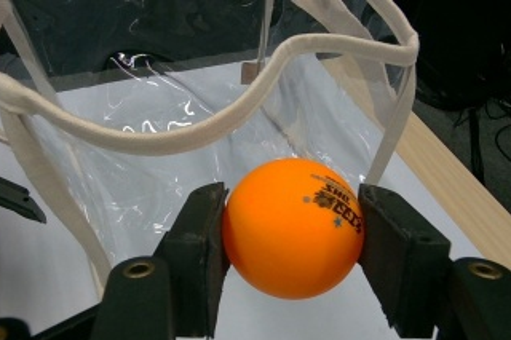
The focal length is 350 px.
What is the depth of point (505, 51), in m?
1.400
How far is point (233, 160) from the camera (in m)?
0.382
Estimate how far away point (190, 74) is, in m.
0.451
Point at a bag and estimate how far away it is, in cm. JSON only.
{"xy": [182, 112], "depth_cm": 40.2}
